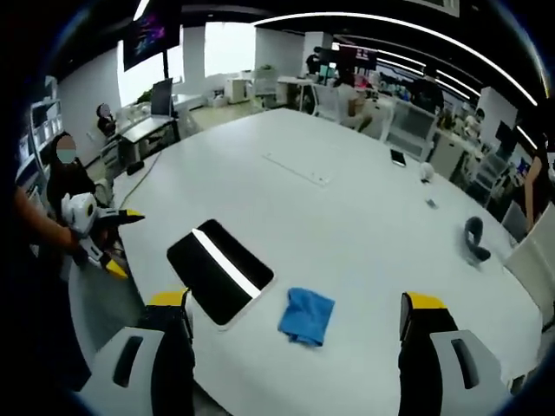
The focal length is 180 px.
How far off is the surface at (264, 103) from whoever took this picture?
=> about 3425 mm
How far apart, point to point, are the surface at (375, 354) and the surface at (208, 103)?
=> about 5948 mm
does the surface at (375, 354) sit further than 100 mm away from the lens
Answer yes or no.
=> yes
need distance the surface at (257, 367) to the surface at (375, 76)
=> about 7042 mm
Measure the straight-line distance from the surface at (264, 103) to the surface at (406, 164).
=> about 3564 mm
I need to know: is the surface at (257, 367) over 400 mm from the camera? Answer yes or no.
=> no
